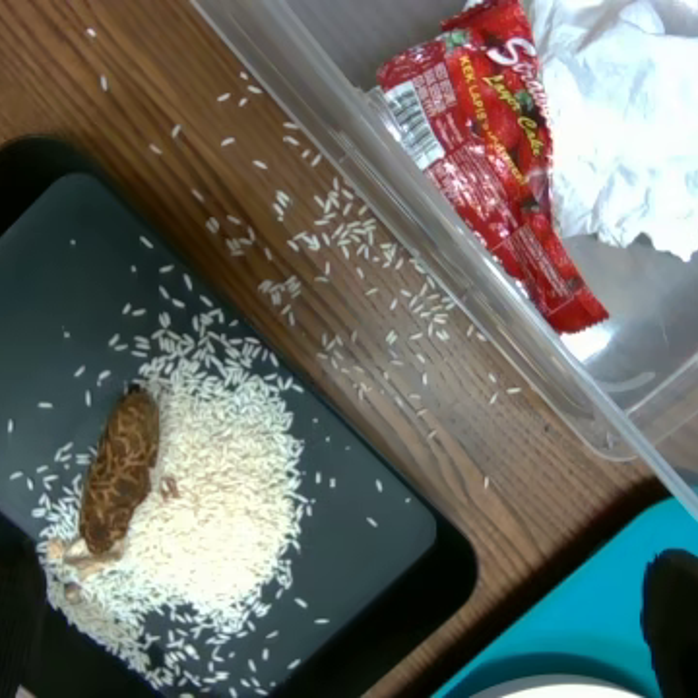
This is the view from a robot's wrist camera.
[INFO] TCP centering move for the red wrapper (cm; positive means right and down): (4.5, -5.7)
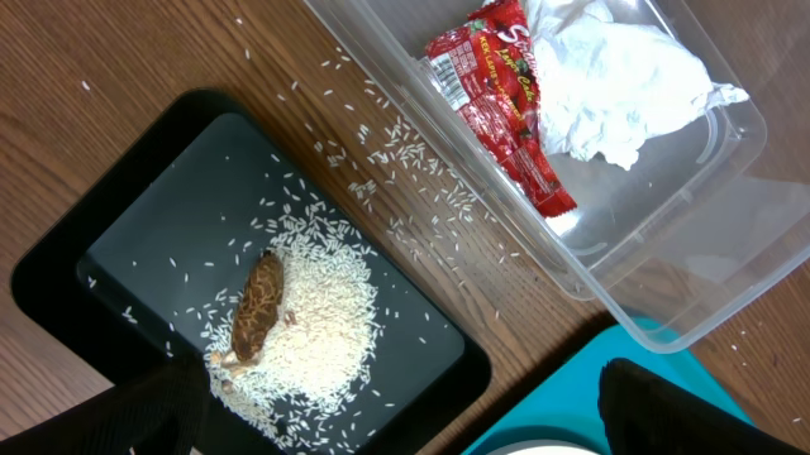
[INFO] TCP centering move for the red wrapper (cm; use signs: + is right and down): (4.5, -5.6)
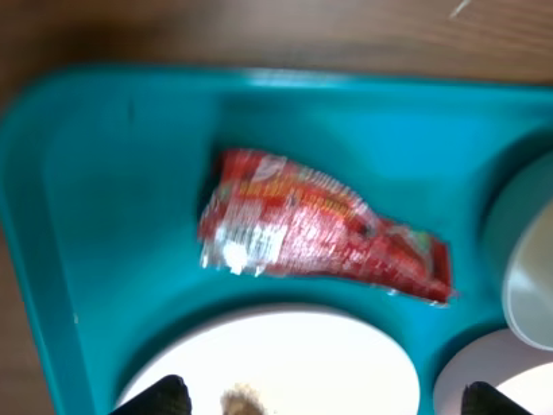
[INFO] TCP centering move for the teal tray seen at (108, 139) (cm; use signs: + is right and down): (-9.4, -3.0)
